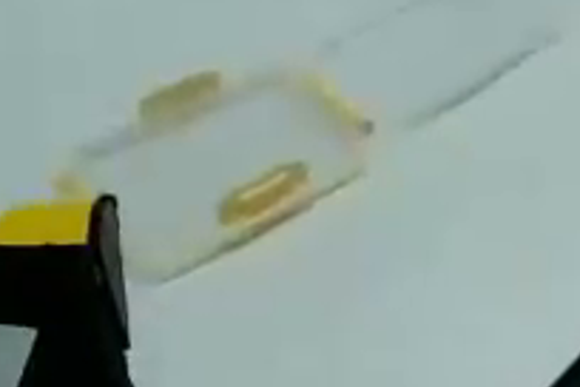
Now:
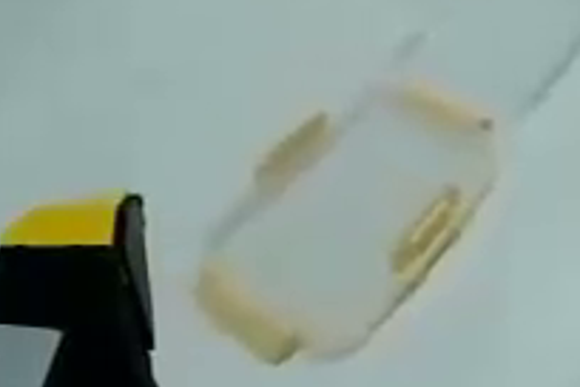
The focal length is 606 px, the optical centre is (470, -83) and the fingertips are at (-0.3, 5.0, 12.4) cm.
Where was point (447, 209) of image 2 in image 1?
[288, 182]
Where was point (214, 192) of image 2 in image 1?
[104, 115]
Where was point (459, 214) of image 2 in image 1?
[305, 192]
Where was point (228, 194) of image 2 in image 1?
[113, 121]
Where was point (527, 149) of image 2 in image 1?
[403, 155]
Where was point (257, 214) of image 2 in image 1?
[132, 146]
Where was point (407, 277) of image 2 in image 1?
[236, 232]
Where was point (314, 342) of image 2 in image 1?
[134, 262]
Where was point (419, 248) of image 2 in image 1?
[251, 209]
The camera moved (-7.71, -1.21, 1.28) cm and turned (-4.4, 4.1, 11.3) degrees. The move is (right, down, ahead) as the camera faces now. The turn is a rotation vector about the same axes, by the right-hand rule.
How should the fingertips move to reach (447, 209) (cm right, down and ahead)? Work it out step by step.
Same point in image 1: (288, 182)
Lens distortion: too large to triangulate
Depth by eye ≈ 29.5 cm
Right of the camera ≈ -1.2 cm
Down from the camera ≈ 15.5 cm
Offset = (right, down, depth) − fingertips = (-1.2, 15.5, 29.5) − (-0.3, 5.0, 12.4) = (-0.9, 10.5, 17.1) cm
Between the fingers? no
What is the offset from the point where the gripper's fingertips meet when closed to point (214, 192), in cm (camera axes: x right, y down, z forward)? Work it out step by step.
Same point in image 1: (104, 115)
Lens distortion: too large to triangulate
Depth by eye ≈ 31.5 cm
Right of the camera ≈ -15.5 cm
Down from the camera ≈ 16.6 cm
Offset = (right, down, depth) − fingertips = (-15.5, 16.6, 31.5) − (-0.3, 5.0, 12.4) = (-15.2, 11.6, 19.1) cm
Between the fingers? no
